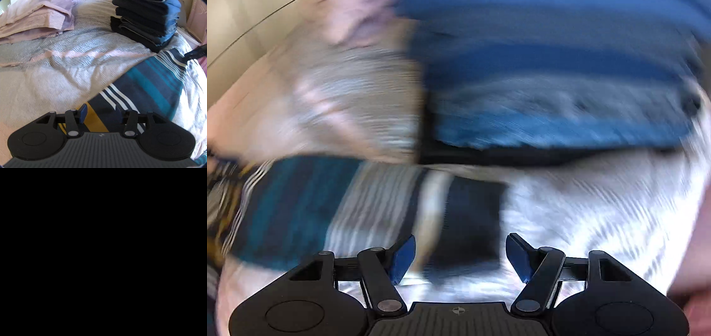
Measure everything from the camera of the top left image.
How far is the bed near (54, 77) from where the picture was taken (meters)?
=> I'd say 0.233m.
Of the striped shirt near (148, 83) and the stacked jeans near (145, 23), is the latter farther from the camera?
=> yep
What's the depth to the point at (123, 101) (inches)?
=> Its depth is about 7.1in.
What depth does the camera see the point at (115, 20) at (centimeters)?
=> Roughly 36.3cm.
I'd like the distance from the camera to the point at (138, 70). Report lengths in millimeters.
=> 218mm from the camera.
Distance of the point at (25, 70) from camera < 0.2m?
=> nope
